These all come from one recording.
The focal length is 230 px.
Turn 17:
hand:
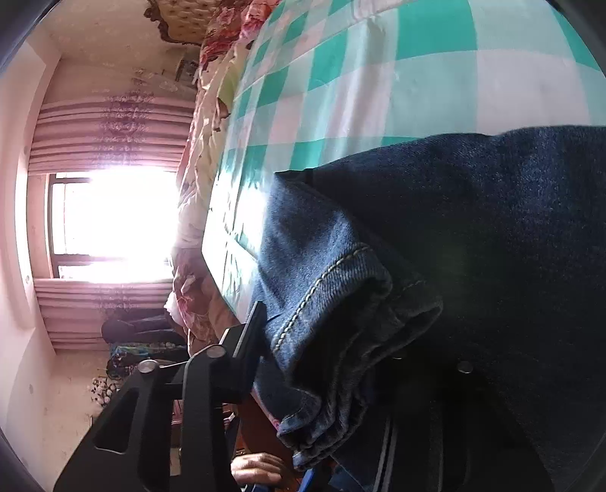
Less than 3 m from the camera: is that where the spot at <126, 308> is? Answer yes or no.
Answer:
Yes.
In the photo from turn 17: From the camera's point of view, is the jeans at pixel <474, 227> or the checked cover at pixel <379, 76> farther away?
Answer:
The checked cover.
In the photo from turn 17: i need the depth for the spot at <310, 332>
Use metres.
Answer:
0.075 m.
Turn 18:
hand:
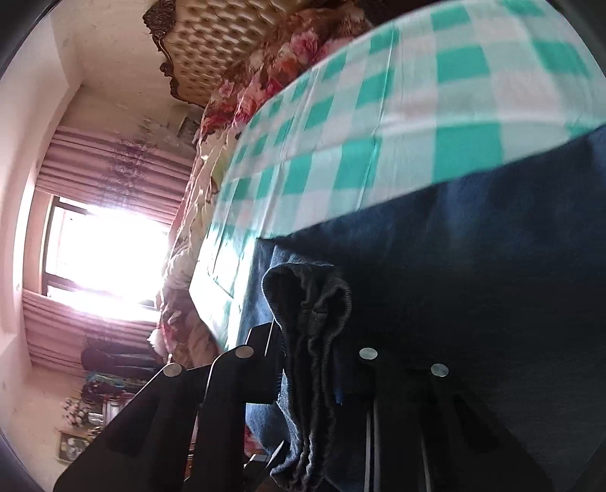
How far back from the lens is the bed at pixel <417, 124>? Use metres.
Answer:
0.162 m.
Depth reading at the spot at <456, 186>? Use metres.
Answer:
0.116 m.
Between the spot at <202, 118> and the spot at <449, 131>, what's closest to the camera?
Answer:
The spot at <449, 131>.
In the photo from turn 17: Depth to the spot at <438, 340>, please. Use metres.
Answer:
0.082 m.
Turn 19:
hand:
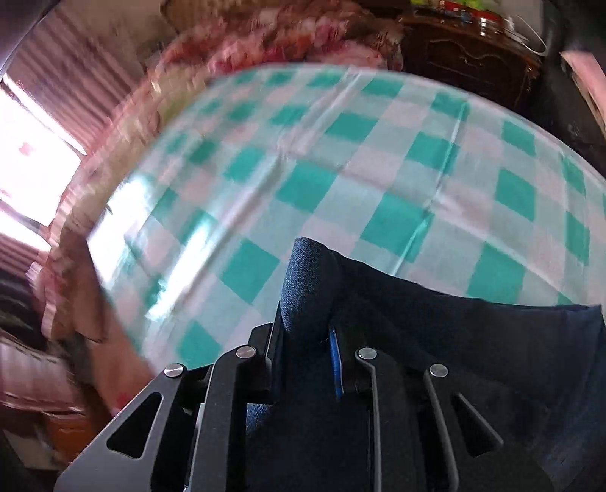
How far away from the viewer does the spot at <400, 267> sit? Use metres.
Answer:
0.188 m.
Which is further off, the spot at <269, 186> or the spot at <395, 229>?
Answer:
The spot at <269, 186>.
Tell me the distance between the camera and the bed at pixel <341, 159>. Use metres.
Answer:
0.249 m.
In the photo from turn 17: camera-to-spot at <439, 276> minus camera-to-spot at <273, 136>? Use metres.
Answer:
-0.151 m.
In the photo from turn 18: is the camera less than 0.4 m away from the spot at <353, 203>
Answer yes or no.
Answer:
Yes.
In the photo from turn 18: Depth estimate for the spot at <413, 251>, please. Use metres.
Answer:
0.137 m.
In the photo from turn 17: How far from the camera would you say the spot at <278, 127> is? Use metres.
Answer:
0.226 m.
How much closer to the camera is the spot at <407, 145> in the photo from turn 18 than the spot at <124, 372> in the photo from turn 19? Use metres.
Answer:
0.088 m.
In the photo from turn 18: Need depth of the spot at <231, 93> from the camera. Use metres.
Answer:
1.201 m.
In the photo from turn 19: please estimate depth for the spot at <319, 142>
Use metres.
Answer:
0.269 m.
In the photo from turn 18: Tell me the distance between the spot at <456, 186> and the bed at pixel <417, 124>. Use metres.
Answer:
0.084 m.
